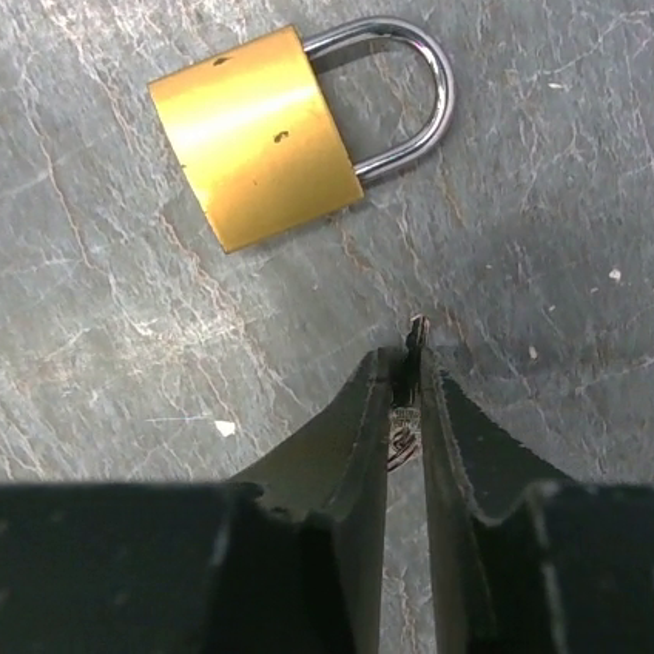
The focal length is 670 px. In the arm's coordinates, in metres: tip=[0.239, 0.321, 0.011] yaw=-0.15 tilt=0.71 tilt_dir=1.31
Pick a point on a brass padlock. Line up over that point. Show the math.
Brass padlock: pixel (272, 175)
Where the gripper would land: (405, 357)
Gap right in the image ≈ -0.027 m
Gap up in the image ≈ 0.042 m
Image right, in the arm's axes = (cos(yaw), sin(yaw)) = (cos(-0.15), sin(-0.15)) = (0.989, -0.149)
Image up, in the arm's axes = (-sin(yaw), cos(yaw)) = (0.149, 0.989)
Move = gap right · image right + gap up · image up = -0.027 · (0.989, -0.149) + 0.042 · (0.149, 0.989) = (-0.020, 0.046) m
New position = tip + move = (0.239, 0.321) + (-0.020, 0.046) = (0.219, 0.367) m
Length of the move = √((-0.020)² + 0.046²) = 0.050 m
Already lined up (within 0.02 m)? 0.050 ≥ 0.02, so no
